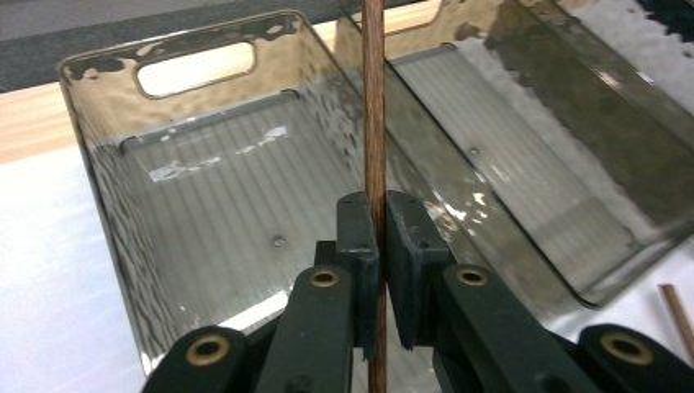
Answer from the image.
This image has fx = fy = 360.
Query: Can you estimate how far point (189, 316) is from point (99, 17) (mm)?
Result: ~1380 millimetres
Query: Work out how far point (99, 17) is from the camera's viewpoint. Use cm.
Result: ~117.3 centimetres
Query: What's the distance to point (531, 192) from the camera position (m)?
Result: ~0.294 metres
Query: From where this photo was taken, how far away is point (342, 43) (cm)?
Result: ~27.6 centimetres
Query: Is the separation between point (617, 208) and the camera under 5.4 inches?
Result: nope
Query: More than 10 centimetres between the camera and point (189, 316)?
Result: yep
